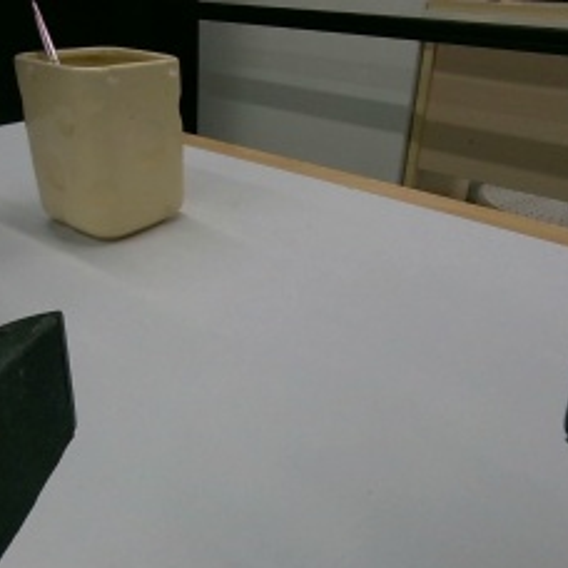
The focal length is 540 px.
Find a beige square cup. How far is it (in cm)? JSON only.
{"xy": [100, 98], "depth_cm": 31.0}
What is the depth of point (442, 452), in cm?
20.7
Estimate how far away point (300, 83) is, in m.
1.580
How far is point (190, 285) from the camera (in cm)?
31.3
